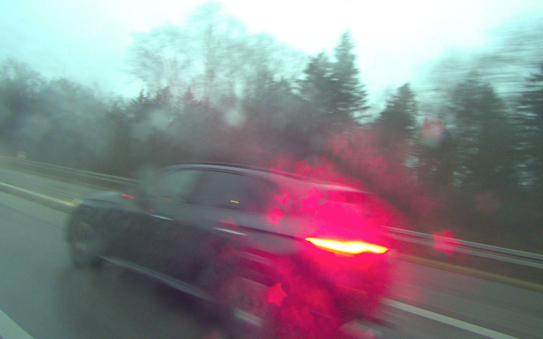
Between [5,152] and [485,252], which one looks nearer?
[485,252]

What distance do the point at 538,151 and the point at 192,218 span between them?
2177cm

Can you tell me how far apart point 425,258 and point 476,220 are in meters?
2.46

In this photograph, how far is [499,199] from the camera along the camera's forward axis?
2472 cm

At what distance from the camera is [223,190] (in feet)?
10.4

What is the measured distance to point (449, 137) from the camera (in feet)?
95.7

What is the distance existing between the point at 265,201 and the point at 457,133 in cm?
3172

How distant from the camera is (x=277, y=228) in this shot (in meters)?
2.77

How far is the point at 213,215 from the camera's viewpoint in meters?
3.19

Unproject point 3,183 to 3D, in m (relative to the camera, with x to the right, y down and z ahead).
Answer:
(-10.96, 0.57, 12.83)

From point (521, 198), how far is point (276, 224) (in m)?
23.7

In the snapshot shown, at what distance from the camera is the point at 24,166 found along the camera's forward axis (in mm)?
22661

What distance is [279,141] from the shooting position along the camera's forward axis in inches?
1462

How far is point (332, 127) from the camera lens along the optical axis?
144ft

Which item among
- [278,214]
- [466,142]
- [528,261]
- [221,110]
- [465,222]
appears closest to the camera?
[278,214]

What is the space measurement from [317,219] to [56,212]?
27.5 feet

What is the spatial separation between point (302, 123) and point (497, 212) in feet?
153

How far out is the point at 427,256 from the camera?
12.1 metres

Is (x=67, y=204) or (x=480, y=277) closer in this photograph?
(x=480, y=277)

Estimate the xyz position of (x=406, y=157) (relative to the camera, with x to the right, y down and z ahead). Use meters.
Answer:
(6.47, -0.55, 14.65)

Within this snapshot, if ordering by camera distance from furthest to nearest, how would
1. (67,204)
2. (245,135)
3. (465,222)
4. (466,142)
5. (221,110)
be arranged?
(245,135) > (466,142) > (221,110) > (465,222) > (67,204)

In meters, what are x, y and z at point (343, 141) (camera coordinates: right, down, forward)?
(8.28, -3.13, 35.60)

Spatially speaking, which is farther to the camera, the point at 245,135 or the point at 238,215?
the point at 245,135
